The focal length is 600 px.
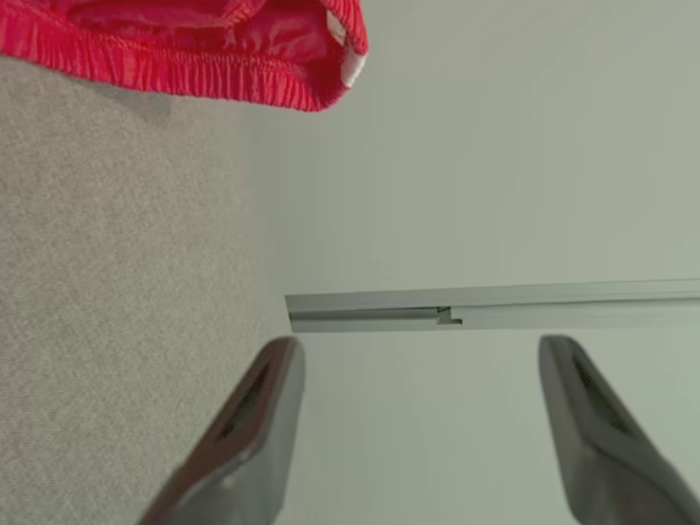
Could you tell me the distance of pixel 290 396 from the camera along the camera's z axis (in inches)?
3.89

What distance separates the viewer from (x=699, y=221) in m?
0.622

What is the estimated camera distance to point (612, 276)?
0.679m

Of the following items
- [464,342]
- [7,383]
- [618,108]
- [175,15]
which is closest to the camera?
[7,383]

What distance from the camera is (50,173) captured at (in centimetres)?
20.0

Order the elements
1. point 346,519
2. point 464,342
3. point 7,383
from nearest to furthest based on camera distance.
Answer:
1. point 7,383
2. point 464,342
3. point 346,519

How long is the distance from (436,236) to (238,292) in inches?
15.61

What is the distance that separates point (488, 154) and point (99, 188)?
0.497 m

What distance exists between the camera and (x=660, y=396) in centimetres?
74.2

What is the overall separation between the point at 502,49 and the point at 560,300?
304 mm

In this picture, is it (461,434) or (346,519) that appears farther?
(346,519)

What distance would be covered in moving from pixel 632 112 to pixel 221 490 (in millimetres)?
628

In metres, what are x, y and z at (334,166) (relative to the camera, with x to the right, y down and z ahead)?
(-0.017, -0.109, 0.694)

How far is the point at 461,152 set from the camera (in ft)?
2.151

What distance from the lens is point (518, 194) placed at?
66.4cm

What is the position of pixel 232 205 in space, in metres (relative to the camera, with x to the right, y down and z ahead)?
(-0.065, -0.032, 0.351)

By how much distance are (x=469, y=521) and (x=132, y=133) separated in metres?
0.869

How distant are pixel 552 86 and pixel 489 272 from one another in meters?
0.229

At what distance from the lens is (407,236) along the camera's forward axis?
716mm

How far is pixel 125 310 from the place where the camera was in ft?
0.768

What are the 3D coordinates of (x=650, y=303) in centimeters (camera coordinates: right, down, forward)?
(35.7, 4.9, 68.3)

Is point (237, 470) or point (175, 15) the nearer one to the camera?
point (237, 470)

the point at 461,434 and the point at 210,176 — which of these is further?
the point at 461,434
